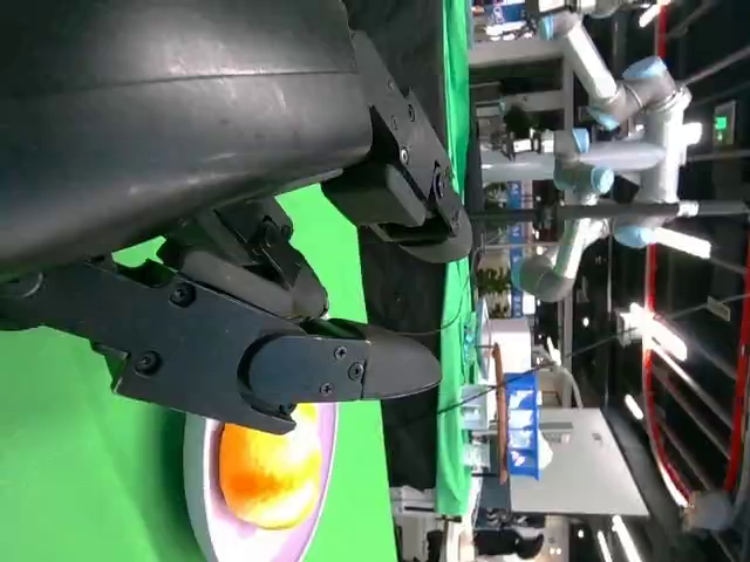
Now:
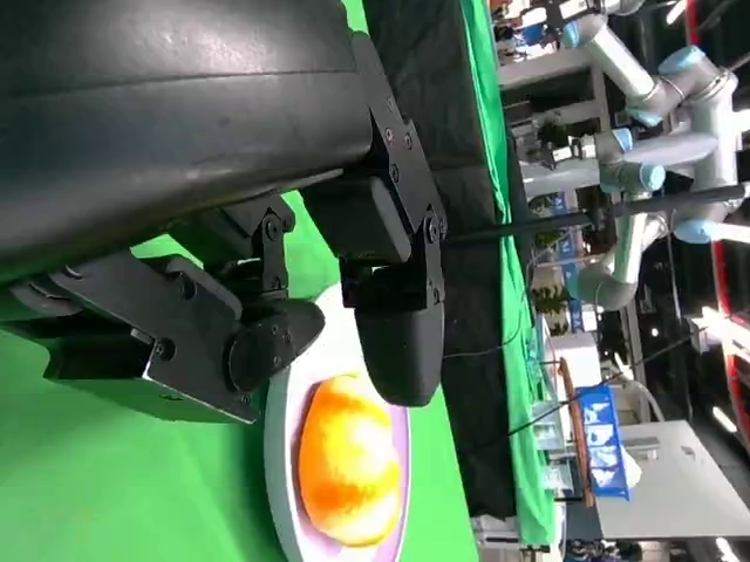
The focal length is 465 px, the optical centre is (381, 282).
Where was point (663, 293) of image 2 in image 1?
[599, 285]
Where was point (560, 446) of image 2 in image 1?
[483, 427]
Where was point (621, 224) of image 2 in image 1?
[567, 223]
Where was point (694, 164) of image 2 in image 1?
[641, 172]
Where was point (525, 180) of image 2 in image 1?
[484, 166]
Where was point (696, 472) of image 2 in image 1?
[601, 456]
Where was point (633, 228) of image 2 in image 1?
[577, 228]
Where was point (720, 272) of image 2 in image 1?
[651, 273]
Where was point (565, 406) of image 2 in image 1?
[492, 390]
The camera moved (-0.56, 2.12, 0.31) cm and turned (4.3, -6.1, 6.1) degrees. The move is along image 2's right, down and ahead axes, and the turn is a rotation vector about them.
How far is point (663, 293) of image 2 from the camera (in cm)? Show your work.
In image 1: (599, 285)
Lens distortion: small
Corrected for the turn = (599, 285) rotated by (-4.3, 6.1, -6.1) degrees = (664, 294)
Disparity in x = 664 - 663 = 1 px, too small to triangulate
Depth ≈ 500.6 cm
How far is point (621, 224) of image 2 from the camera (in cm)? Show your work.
In image 1: (567, 223)
Lens distortion: small
Corrected for the turn = (567, 223) rotated by (-4.3, 6.1, -6.1) degrees = (619, 233)
Disparity in y = 233 - 224 = 9 px, too small to triangulate
Depth ≈ 145.6 cm
